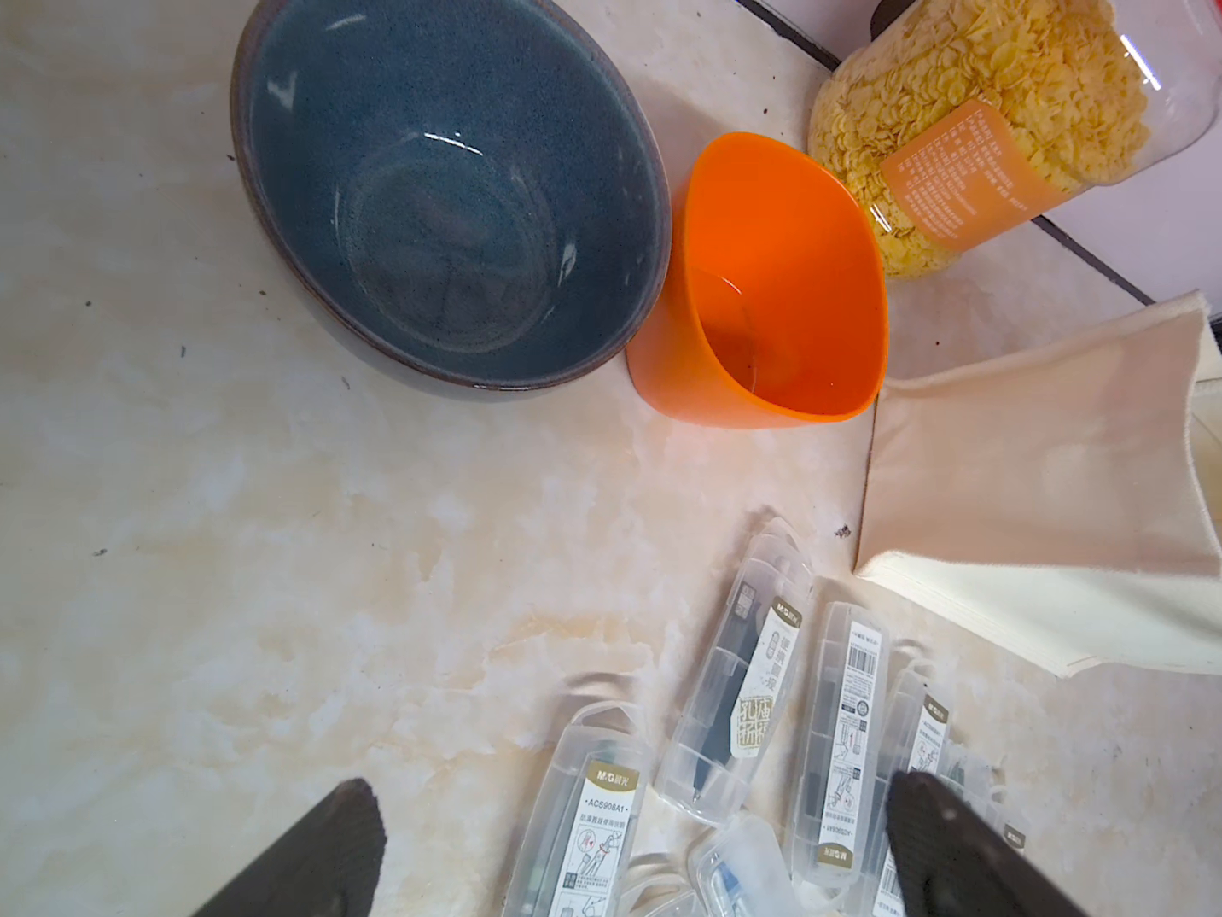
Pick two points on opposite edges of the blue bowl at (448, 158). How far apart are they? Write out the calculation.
True size ~ 13.6 cm
Opposite edges: (248, 195), (668, 195)
Size in pixels = 668 - 248 = 420 px
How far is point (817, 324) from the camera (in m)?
0.29
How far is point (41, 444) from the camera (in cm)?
17.3
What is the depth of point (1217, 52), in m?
0.23
